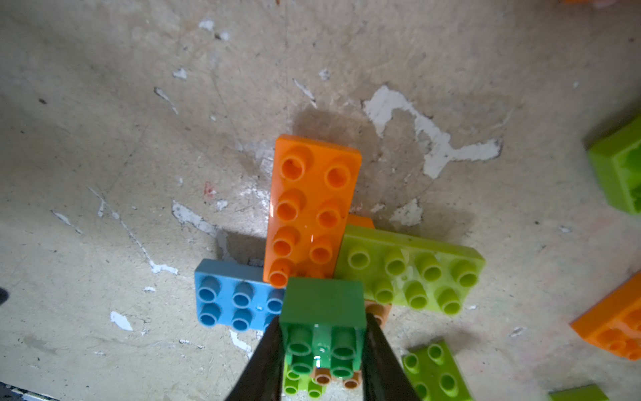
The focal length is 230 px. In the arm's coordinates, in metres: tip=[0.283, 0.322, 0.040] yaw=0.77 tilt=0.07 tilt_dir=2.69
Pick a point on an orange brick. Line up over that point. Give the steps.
Orange brick: pixel (314, 176)
Spot straight below the gripper: (320, 328)
Error right in the image: about -0.003 m
Error up in the image: about 0.059 m
Image right, in the arm's axes = (cos(yaw), sin(yaw)) = (cos(0.77), sin(0.77)) = (0.718, 0.696)
Image up, in the arm's axes = (-sin(yaw), cos(yaw)) = (-0.696, 0.718)
Move = error right * image right + error up * image up = -0.003 * (0.718, 0.696) + 0.059 * (-0.696, 0.718) = (-0.043, 0.040) m
New position = tip + move = (0.283, 0.322) + (-0.043, 0.040) = (0.240, 0.362) m
Length of the move = sqrt((-0.043)^2 + 0.040^2) = 0.059 m
Lined up before moving (within 0.02 m)? 0.059 >= 0.02, so no
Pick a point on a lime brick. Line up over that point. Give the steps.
Lime brick: pixel (419, 273)
Spot straight below the gripper: (320, 328)
Error right in the image: about 0.042 m
Error up in the image: about 0.018 m
Image right, in the arm's axes = (cos(yaw), sin(yaw)) = (cos(0.77), sin(0.77)) = (0.718, 0.696)
Image up, in the arm's axes = (-sin(yaw), cos(yaw)) = (-0.696, 0.718)
Move = error right * image right + error up * image up = 0.042 * (0.718, 0.696) + 0.018 * (-0.696, 0.718) = (0.018, 0.042) m
New position = tip + move = (0.283, 0.322) + (0.018, 0.042) = (0.301, 0.364) m
Length of the move = sqrt(0.018^2 + 0.042^2) = 0.046 m
Lined up before moving (within 0.02 m)? 0.046 >= 0.02, so no
